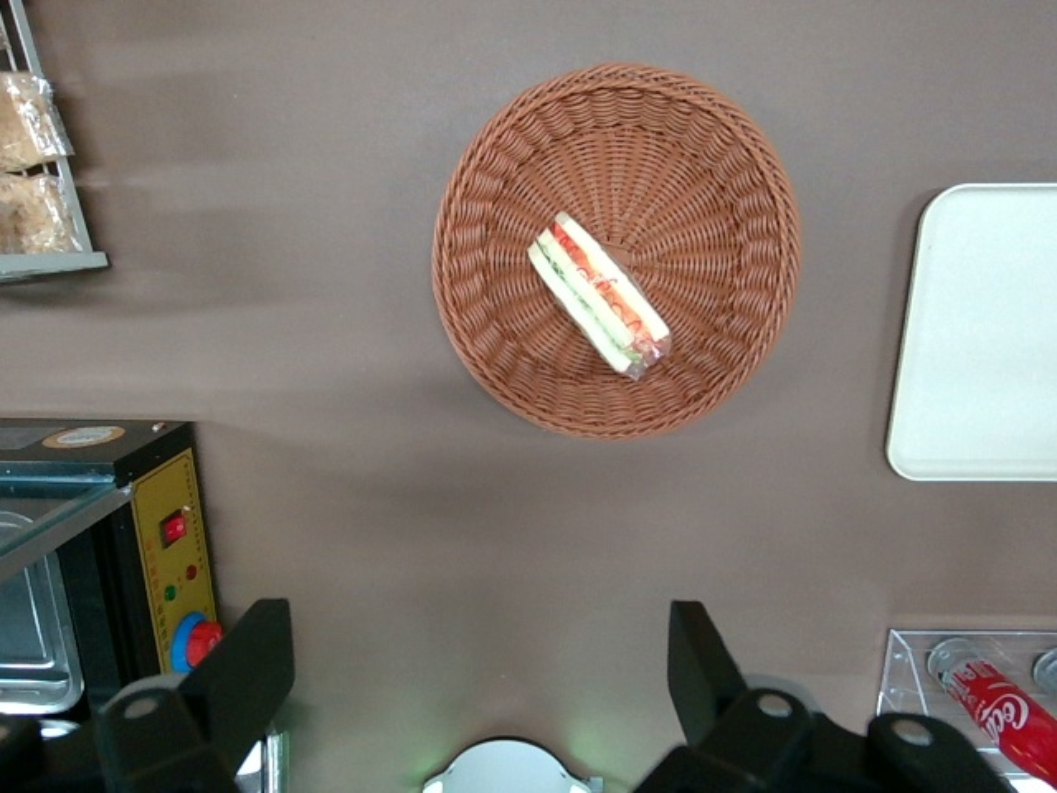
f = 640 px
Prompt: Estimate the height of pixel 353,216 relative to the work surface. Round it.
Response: Relative to the work surface, the height of pixel 353,216 is 0in.

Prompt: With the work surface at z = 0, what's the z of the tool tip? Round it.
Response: The fingertips are 17in off the work surface.

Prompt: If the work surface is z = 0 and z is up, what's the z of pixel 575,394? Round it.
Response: Relative to the work surface, the height of pixel 575,394 is 1in.

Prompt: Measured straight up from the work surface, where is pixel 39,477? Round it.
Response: Pixel 39,477 is 5in above the work surface.

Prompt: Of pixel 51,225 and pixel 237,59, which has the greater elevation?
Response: Of pixel 51,225 and pixel 237,59, pixel 51,225 is higher.

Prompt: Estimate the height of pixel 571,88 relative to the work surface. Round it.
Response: Pixel 571,88 is 2in above the work surface.

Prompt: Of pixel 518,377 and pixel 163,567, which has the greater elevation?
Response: Of pixel 518,377 and pixel 163,567, pixel 163,567 is higher.

